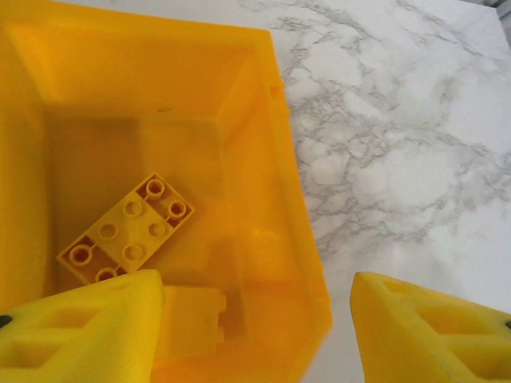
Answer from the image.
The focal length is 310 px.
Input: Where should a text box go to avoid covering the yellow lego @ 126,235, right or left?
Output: Right.
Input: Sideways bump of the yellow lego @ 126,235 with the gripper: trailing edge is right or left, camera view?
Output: Right.
